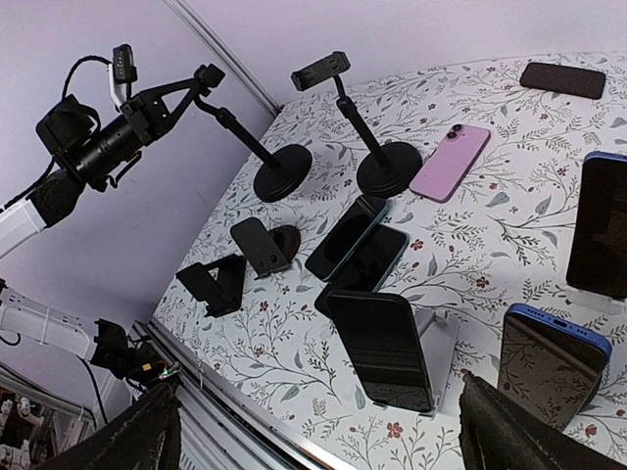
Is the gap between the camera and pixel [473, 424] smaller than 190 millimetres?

Yes.

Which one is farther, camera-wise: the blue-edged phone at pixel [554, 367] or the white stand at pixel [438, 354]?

The white stand.

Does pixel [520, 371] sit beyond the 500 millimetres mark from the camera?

No.

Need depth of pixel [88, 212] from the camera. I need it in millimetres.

~660 millimetres.

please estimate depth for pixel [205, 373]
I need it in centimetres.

~50.5 centimetres.

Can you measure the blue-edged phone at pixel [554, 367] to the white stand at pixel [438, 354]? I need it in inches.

~6.7 inches.

